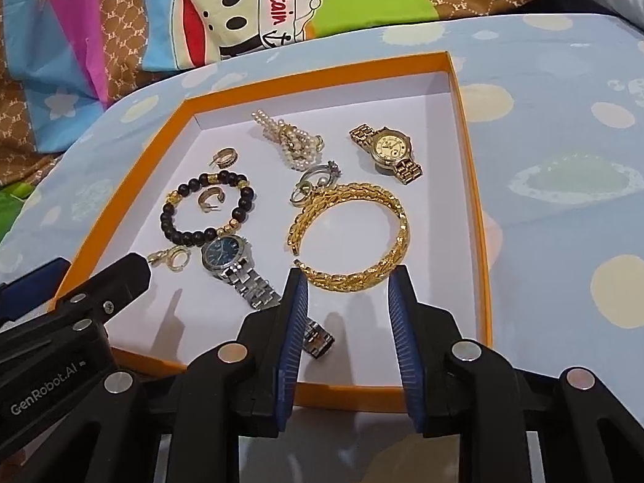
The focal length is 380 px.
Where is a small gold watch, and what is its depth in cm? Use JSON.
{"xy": [387, 146], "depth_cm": 20.5}
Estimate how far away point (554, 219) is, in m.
0.156
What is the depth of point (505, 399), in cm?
6.1
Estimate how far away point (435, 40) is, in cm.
32.2
